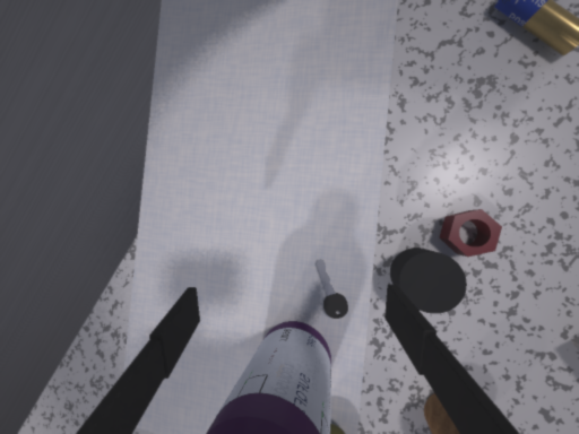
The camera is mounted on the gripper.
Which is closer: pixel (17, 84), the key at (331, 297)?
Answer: key at (331, 297)
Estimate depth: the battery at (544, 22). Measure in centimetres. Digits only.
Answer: 17.5
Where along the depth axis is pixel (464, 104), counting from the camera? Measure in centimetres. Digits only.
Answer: 19.7
